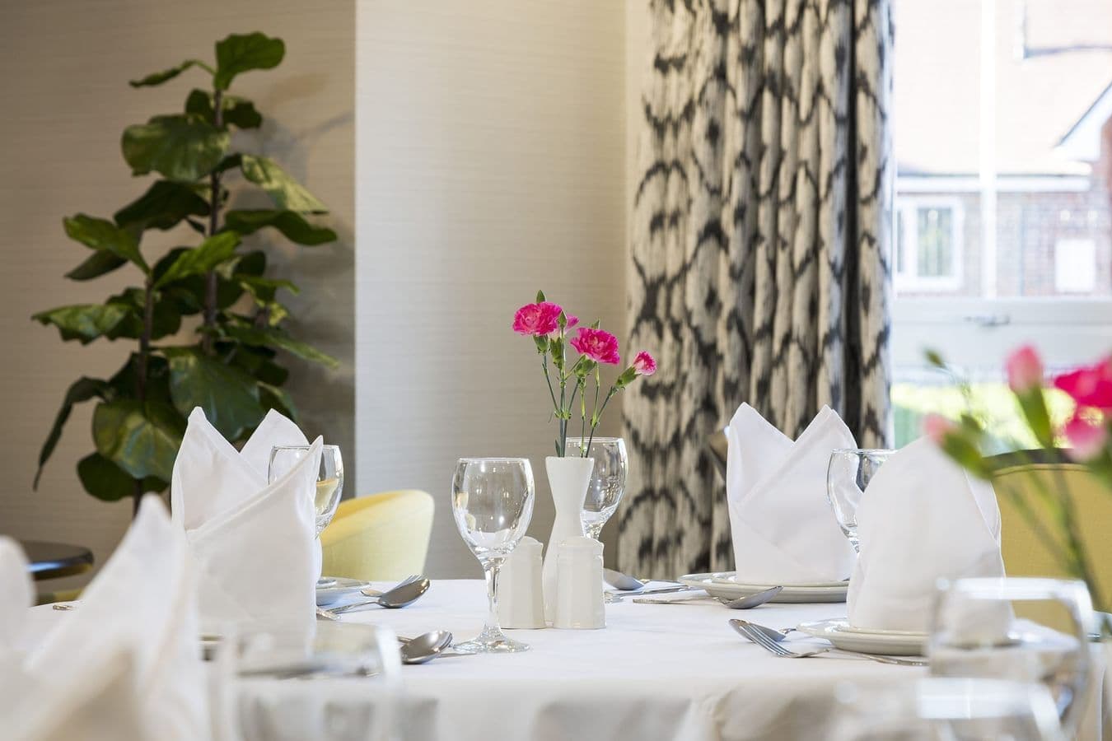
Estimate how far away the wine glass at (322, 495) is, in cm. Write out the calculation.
Edge pixels: (322, 445), (321, 533)
Actual size ≈ 8.4 cm
Size in the image = sqrt((322 - 321)^2 + (533 - 445)^2) = 88 px
Focal length ≈ 2770 px
Depth = focal length * actual size / size in the image = 2770 * 8.4 / 88 = 264.4 cm
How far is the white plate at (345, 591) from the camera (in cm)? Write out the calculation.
Edge pixels: (316, 584), (368, 588)
Actual size ≈ 5.4 cm
Size in the image = sqrt((368 - 316)^2 + (588 - 584)^2) = 52 px
Depth = focal length * actual size / size in the image = 2770 * 5.4 / 52 = 287.7 cm
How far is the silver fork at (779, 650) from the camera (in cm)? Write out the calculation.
Edge pixels: (732, 629), (925, 663)
Actual size ≈ 17.2 cm
Size in the image = sqrt((925 - 732)^2 + (663 - 629)^2) = 196 px
Depth = focal length * actual size / size in the image = 2770 * 17.2 / 196 = 243.1 cm
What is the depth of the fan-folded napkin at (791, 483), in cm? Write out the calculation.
Edge pixels: (825, 406), (824, 584)
Actual size ≈ 18.0 cm
Size in the image = sqrt((825 - 824)^2 + (584 - 406)^2) = 178 px
Depth = focal length * actual size / size in the image = 2770 * 18.0 / 178 = 280.1 cm
